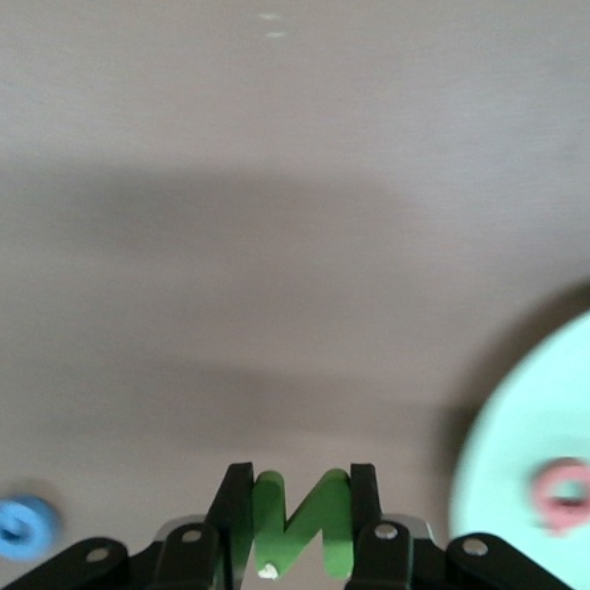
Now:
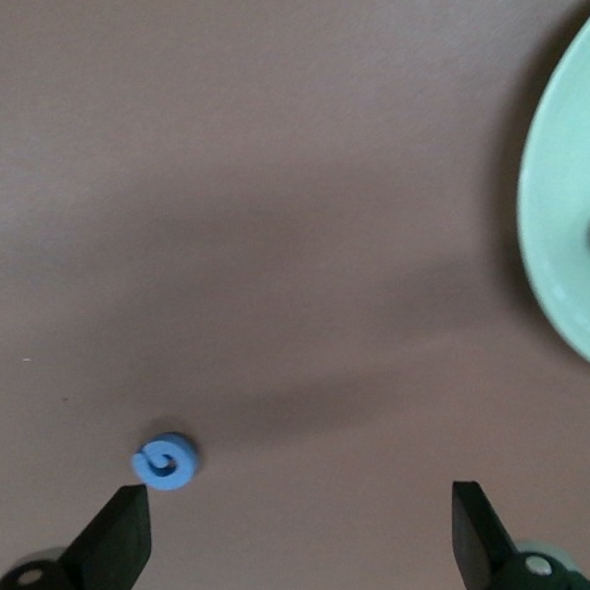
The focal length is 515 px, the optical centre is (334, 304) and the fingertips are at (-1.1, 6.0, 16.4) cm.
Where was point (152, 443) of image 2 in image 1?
[9, 502]
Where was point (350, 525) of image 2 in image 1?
out of view
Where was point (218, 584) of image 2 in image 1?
out of view
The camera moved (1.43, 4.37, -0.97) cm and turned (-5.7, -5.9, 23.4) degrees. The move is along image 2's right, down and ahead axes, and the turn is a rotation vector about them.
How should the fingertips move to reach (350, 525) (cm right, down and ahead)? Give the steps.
Same point in image 1: out of view, so can't triangulate
Depth ≈ 29.8 cm
Right of the camera = (x − centre x) × depth / focal length = (350 − 334) × 29.8 / 515 = 0.9 cm
Down from the camera = (y − centre y) × depth / focal length = (525 − 304) × 29.8 / 515 = 12.8 cm
Offset = (right, down, depth) − fingertips = (0.9, 12.8, 29.8) − (-1.1, 6.0, 16.4) = (2.0, 6.8, 13.4) cm
Between the fingers? no
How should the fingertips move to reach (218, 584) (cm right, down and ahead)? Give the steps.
Same point in image 1: out of view, so can't triangulate
Depth ≈ 31.4 cm
Right of the camera ≈ -7.2 cm
Down from the camera ≈ 17.2 cm
Offset = (right, down, depth) − fingertips = (-7.2, 17.2, 31.4) − (-1.1, 6.0, 16.4) = (-6.1, 11.2, 15.0) cm
Between the fingers? no
